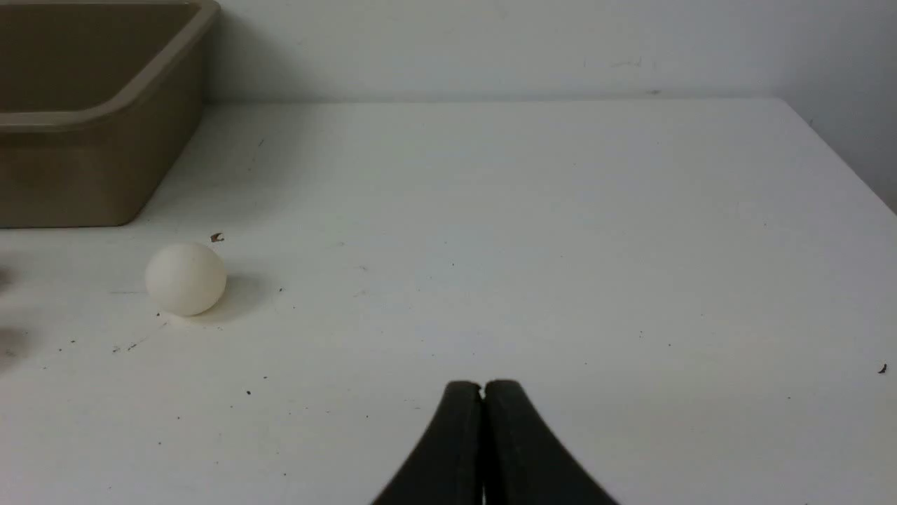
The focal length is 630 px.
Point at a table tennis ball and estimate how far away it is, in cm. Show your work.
Location: (185, 268)
Endpoints: (185, 243), (185, 315)
Span in pixels = 315 - 243 = 72 px
True span: about 3.9 cm
Depth = focal length * true span / span in pixels = 630 * 3.9 / 72 = 34.1 cm
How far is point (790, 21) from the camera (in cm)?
54.6
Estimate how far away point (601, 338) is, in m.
0.34
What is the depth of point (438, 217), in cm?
43.4
